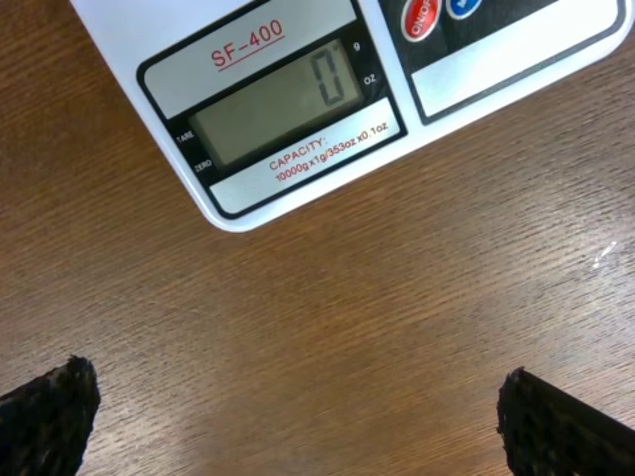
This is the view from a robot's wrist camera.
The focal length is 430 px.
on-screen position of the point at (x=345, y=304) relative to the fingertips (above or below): above
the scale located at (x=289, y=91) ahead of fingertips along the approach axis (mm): 69
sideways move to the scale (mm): left 5
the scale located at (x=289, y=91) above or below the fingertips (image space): above
